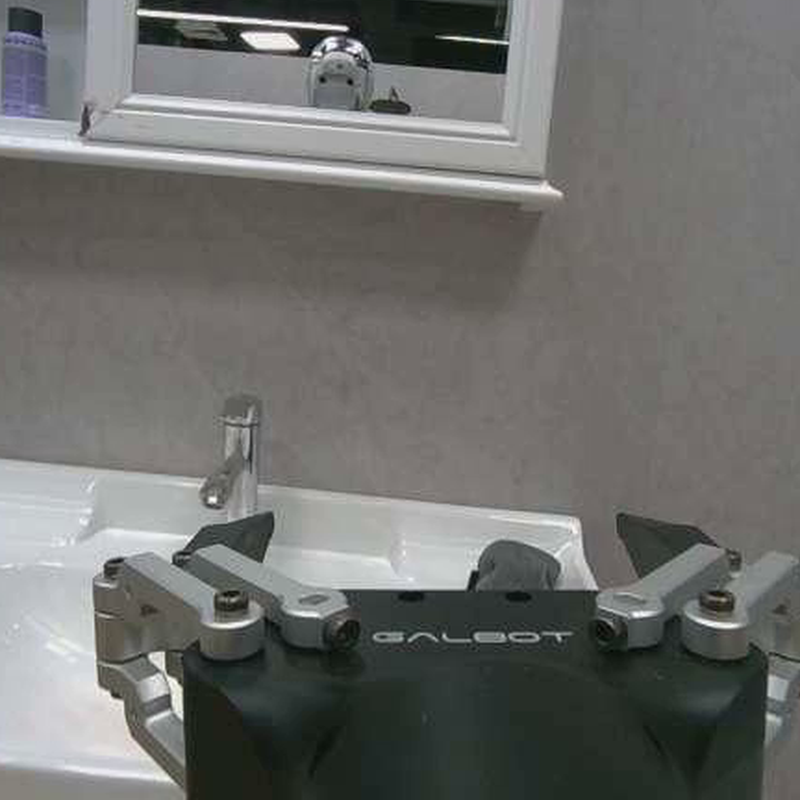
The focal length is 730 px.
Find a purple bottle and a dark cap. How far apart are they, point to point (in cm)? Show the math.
Purple bottle: at (23, 67), depth ≈ 77.9 cm
Dark cap: at (23, 21), depth ≈ 77.7 cm
Offset across the image ≈ 5.0 cm
Depth offset = 77.9 - 77.7 = 0.2 cm
Distance = √(offset across the image² + depth offset²) = √(5.0² + 0.2²) = 5.0 cm
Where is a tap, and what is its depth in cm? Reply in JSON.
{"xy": [232, 486], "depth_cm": 74.6}
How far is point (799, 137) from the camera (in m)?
0.824
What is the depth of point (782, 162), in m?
0.828
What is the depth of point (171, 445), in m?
0.898
